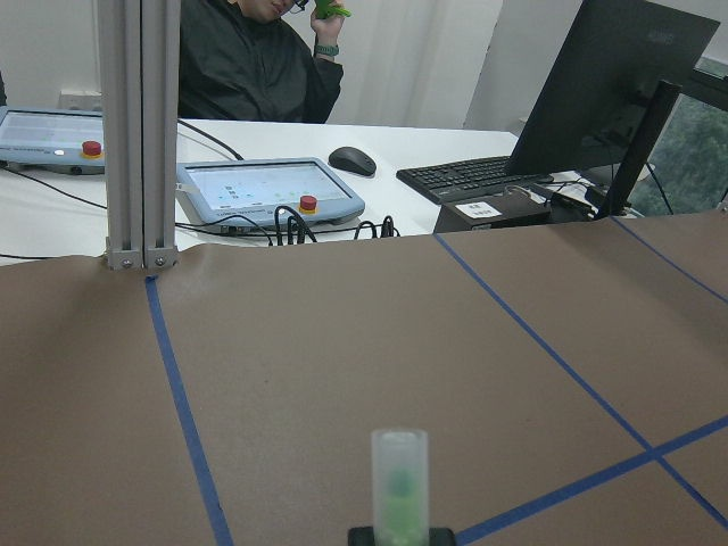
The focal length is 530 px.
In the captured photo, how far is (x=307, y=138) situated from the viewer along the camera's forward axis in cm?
126.7

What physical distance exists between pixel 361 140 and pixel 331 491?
41.75 inches

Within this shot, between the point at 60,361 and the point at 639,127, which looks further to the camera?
the point at 639,127

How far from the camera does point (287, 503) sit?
38.2 cm

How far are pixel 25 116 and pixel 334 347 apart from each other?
83.7 centimetres

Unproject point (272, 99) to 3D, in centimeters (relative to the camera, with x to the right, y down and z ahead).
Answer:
(-26.3, -50.5, 151.5)

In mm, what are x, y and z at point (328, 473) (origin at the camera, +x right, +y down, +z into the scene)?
(-28, 154, 409)

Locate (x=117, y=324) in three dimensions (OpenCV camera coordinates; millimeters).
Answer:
(-229, 46, 491)

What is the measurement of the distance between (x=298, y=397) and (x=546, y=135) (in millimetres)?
716

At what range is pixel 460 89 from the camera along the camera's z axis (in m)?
2.310

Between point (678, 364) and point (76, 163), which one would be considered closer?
point (678, 364)

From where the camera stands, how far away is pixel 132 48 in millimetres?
438

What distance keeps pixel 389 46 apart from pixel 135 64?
7.527ft

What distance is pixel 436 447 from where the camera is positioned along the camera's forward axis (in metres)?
0.453

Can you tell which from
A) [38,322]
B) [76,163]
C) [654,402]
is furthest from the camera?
[76,163]

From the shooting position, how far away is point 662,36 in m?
0.967

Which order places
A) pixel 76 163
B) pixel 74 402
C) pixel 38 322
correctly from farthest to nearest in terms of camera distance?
1. pixel 76 163
2. pixel 38 322
3. pixel 74 402

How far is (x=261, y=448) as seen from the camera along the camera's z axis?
0.414 metres

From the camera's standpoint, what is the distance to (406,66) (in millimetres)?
2507

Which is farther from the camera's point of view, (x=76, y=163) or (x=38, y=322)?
(x=76, y=163)

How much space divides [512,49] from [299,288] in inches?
79.04

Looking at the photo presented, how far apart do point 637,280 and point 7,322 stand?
798 millimetres

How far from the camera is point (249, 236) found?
2.794 feet
